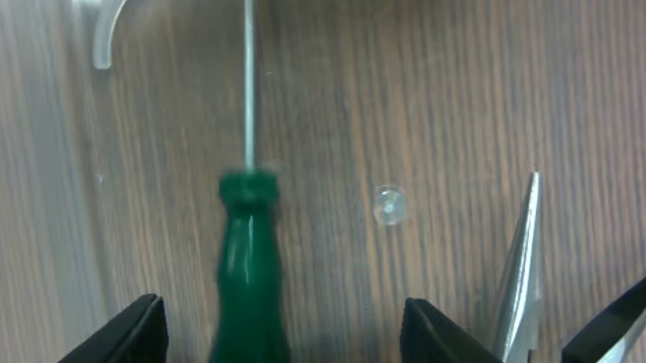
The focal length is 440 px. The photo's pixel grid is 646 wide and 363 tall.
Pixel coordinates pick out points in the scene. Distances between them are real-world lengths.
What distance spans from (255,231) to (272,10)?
0.059m

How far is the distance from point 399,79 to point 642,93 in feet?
0.205

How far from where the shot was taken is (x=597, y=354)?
0.390ft

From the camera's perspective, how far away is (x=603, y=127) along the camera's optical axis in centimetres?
12.1

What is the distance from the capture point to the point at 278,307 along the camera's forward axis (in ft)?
0.404

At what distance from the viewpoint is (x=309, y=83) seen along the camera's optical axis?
117mm

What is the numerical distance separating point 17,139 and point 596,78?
0.158 metres

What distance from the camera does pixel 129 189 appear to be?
12.0 centimetres

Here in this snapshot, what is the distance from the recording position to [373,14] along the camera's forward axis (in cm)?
11.5

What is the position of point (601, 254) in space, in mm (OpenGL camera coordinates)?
(74, -19, -125)

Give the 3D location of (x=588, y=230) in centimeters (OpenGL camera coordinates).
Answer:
(7.0, -1.3, -12.4)

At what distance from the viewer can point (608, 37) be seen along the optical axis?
11.8 cm

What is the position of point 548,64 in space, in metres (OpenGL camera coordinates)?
(0.058, 0.031, -0.118)

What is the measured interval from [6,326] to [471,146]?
0.143 metres

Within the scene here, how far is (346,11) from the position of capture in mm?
115

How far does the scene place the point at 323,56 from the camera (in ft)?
0.381

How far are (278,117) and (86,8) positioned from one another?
0.061 meters

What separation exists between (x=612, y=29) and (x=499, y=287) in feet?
0.241
